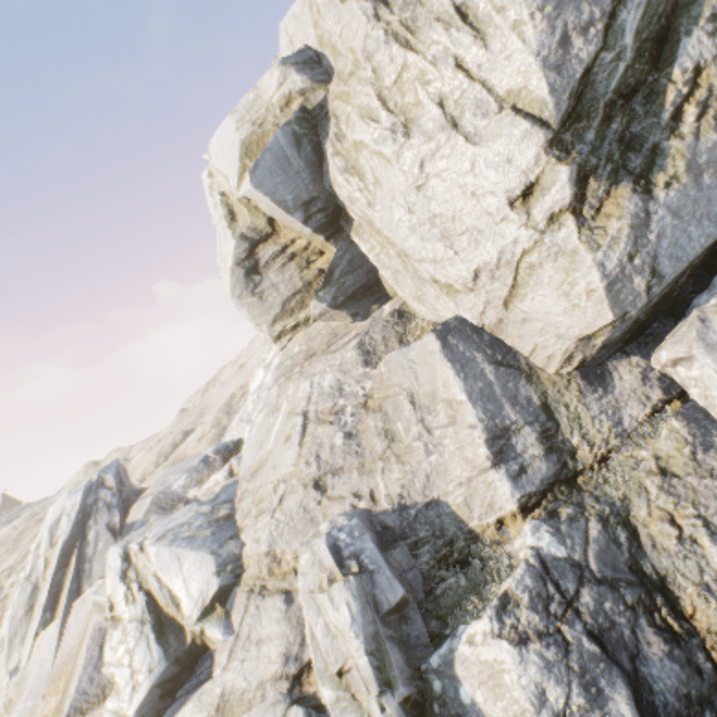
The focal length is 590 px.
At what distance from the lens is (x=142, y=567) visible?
1779cm

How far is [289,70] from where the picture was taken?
1795 cm

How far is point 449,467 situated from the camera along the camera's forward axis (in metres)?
13.4

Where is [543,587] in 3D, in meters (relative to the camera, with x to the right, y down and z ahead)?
(3.49, 4.24, 10.86)

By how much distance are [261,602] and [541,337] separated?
30.5 feet

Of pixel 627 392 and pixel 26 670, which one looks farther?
pixel 26 670

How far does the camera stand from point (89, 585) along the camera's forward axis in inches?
843

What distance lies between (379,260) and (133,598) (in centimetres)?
1162

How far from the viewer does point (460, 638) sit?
11269 millimetres

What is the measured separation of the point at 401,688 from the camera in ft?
36.7

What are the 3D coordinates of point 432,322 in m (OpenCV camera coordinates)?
(2.19, -1.05, 16.53)

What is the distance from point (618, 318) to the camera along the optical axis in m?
11.7

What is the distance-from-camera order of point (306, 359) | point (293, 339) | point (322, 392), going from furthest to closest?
point (293, 339) > point (306, 359) > point (322, 392)

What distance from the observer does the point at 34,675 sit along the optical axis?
2052 centimetres

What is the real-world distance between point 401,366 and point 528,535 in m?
5.74

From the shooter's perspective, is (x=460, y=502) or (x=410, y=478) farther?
(x=410, y=478)

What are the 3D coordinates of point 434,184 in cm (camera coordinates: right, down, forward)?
(195, -433, 1426)

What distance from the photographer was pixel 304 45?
1902cm

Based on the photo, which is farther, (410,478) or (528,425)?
(410,478)

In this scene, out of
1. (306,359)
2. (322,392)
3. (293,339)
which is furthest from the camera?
(293,339)

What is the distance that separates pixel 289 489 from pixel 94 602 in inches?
296

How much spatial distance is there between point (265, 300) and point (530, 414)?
11.4m

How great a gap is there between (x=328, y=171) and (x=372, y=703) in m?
14.0
